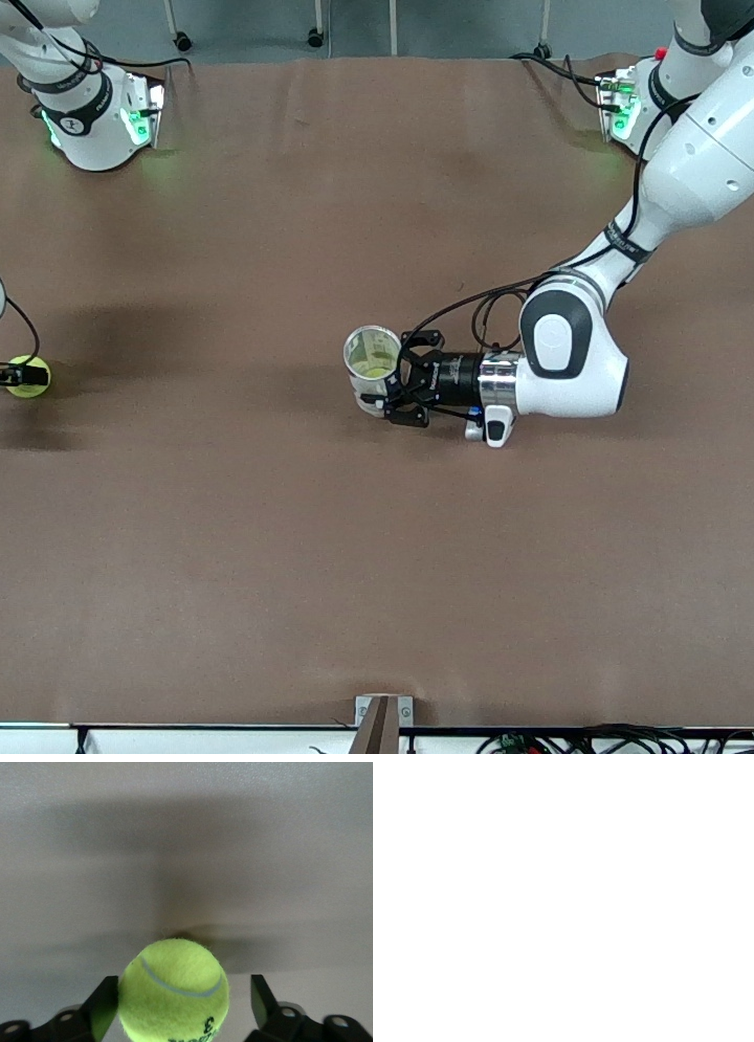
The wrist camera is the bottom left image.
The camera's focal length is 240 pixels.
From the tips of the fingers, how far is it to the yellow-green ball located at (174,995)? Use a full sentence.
The yellow-green ball located at (174,995) lies roughly 37 mm from the fingertips.
